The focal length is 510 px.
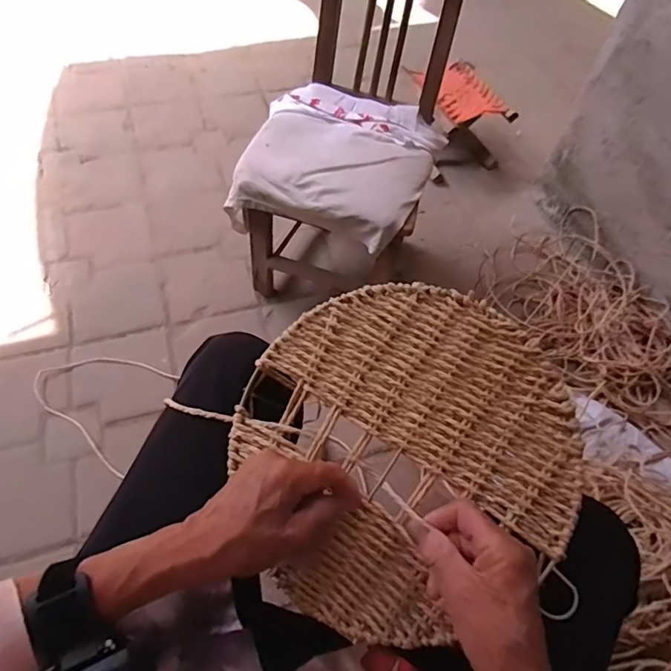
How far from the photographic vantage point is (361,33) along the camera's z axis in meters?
1.004

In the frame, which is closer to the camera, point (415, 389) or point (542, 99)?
point (415, 389)

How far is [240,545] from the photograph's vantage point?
0.329m

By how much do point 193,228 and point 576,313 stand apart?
3.206ft

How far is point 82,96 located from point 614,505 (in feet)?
5.855

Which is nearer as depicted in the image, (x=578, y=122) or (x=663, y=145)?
(x=663, y=145)

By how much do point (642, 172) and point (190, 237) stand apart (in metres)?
1.072

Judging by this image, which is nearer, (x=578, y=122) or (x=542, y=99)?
(x=578, y=122)

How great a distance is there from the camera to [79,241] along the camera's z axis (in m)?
1.240

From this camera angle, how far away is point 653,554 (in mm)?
836

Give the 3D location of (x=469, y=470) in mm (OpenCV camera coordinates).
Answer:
(108, 109, 407)

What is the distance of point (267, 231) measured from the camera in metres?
1.033

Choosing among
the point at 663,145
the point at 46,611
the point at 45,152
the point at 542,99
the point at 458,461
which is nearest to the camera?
the point at 46,611

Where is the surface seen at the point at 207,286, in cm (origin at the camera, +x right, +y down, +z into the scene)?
(-30.5, -11.6, 120.4)

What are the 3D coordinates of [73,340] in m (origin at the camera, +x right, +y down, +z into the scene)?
(-0.560, 0.010, 1.082)

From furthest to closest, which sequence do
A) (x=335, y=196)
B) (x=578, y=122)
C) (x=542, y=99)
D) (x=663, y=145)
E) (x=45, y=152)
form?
(x=542, y=99)
(x=45, y=152)
(x=578, y=122)
(x=663, y=145)
(x=335, y=196)

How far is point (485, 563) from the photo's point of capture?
327 millimetres

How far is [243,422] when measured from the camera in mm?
443

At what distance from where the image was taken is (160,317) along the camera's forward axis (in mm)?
1132

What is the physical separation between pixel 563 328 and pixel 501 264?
0.222 m

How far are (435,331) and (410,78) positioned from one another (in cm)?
140.8

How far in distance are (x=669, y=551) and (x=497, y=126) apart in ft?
4.520

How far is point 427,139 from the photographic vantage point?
1.012 meters
